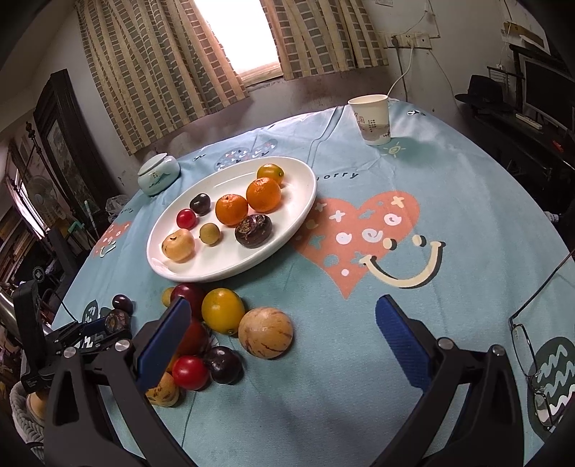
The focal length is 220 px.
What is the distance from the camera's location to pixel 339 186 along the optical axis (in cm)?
28.8

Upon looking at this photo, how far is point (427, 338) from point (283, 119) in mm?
1149

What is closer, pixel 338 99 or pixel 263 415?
pixel 263 415

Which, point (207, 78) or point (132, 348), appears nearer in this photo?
point (132, 348)

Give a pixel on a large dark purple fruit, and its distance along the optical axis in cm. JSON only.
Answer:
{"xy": [116, 320], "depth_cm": 20.2}

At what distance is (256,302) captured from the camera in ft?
0.66

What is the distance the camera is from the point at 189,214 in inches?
12.25

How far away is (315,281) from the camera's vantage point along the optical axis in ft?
0.64

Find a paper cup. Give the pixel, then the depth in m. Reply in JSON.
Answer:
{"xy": [372, 119], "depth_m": 0.312}

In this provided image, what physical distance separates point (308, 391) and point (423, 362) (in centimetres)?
9.9

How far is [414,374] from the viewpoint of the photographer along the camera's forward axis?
6.3 centimetres

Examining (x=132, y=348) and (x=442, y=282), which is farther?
(x=442, y=282)

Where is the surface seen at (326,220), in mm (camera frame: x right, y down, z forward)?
(48, -16, 248)

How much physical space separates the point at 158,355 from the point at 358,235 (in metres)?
0.20

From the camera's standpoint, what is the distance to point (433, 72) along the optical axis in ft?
2.24

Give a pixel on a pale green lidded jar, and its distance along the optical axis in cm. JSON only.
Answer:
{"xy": [158, 174], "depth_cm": 52.1}

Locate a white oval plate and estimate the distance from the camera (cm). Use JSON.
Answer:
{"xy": [306, 208], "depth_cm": 22.4}

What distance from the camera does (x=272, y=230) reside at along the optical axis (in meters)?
0.26

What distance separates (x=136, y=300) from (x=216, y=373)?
198mm

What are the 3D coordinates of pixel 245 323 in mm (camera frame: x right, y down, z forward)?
(-29, 66, 152)

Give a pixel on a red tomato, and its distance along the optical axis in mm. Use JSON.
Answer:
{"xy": [186, 218], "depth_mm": 309}

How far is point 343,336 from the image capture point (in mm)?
150
